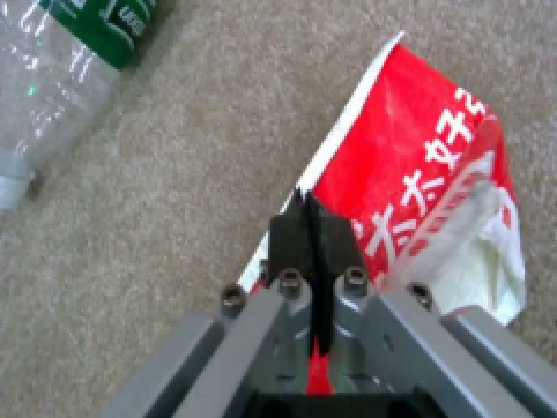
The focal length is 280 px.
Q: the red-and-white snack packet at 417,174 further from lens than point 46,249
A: No
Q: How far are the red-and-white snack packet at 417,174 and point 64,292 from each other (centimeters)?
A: 20.8
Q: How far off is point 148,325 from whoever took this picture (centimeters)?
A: 15.8
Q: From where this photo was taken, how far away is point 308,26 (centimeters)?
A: 17.2
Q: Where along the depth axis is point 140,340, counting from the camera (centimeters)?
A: 15.8
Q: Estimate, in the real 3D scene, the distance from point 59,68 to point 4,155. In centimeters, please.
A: 5.3
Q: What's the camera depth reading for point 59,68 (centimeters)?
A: 15.5
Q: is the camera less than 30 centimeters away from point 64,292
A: Yes
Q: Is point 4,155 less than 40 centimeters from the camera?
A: Yes
